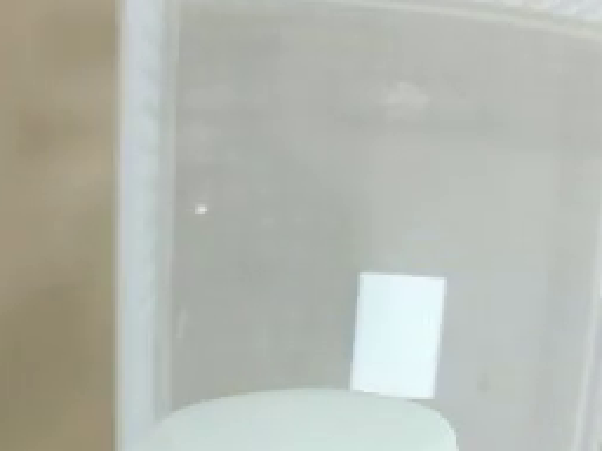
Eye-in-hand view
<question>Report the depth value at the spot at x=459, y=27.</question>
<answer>I'd estimate 33.6 cm.</answer>
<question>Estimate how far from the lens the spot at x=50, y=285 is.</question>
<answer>The spot at x=50, y=285 sits about 31.8 cm away.</answer>
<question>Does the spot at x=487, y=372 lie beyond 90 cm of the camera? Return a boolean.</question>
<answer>False</answer>
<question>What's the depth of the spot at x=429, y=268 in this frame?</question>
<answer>Its depth is about 34.2 cm.</answer>
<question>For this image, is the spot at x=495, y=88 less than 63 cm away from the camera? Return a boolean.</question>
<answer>True</answer>
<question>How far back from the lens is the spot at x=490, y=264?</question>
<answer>It's roughly 34.7 cm from the lens.</answer>
